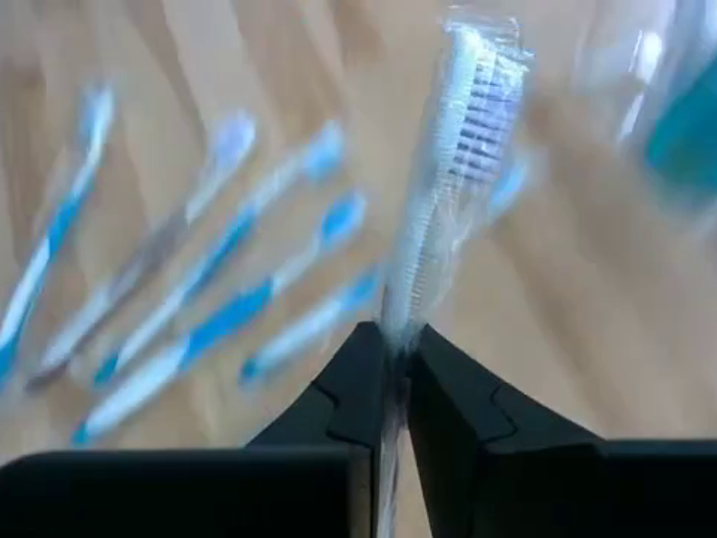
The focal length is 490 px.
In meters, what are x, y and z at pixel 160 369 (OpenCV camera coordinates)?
(-0.098, 0.050, 0.238)

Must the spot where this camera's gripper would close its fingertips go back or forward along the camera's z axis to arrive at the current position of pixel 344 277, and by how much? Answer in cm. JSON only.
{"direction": "forward", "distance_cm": 14.9}

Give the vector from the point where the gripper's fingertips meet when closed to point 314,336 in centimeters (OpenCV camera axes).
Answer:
(-3.2, 1.7, 13.7)

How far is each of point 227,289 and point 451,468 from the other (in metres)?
0.204

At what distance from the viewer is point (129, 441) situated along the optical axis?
0.233m

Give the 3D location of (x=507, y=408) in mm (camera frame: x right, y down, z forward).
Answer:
(21, 19, 68)

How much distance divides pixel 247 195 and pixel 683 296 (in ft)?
0.784

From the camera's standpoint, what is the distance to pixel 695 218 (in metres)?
0.263

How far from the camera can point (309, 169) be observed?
28.1cm

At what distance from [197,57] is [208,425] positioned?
0.234 meters

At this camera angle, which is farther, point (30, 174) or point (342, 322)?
point (30, 174)

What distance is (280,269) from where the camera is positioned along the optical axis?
0.260 m

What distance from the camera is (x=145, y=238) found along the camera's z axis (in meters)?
0.270

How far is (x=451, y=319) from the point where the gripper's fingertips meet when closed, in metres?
0.145

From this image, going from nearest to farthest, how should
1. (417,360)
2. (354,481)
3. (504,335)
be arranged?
(354,481), (417,360), (504,335)

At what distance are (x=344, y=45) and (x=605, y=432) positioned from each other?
10.68 inches

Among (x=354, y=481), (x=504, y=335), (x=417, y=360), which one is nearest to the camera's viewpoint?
(x=354, y=481)

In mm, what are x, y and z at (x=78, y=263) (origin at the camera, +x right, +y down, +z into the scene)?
(-156, -3, 267)

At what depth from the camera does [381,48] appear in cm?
31.5

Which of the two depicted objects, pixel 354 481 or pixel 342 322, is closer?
pixel 354 481

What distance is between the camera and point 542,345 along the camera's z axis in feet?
0.795

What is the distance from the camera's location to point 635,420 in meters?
0.228

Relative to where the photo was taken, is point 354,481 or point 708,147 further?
point 708,147

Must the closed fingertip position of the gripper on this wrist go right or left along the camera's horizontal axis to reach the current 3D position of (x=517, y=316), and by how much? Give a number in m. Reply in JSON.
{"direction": "right", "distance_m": 0.071}

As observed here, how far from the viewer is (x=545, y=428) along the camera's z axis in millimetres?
63

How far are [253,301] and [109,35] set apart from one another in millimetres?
226

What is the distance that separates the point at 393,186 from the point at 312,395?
0.716 ft
